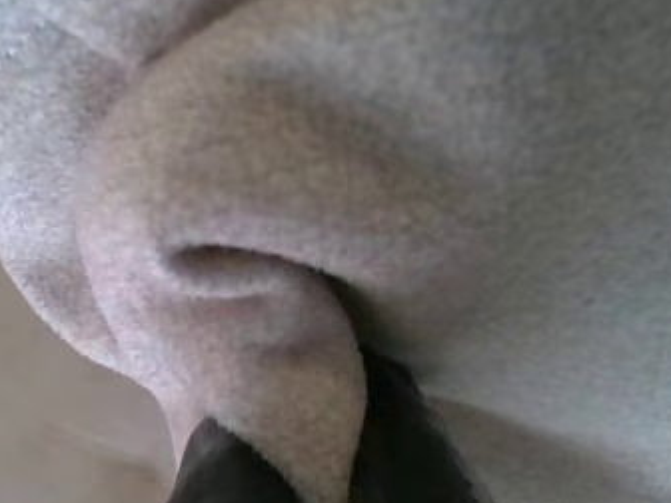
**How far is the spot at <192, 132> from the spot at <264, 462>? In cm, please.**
2.7 cm.

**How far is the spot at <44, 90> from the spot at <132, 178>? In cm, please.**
1.8 cm.

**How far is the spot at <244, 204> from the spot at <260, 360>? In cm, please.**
1.3 cm.

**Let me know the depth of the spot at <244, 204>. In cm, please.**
6.3 cm.

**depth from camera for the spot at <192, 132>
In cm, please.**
6.3 cm.

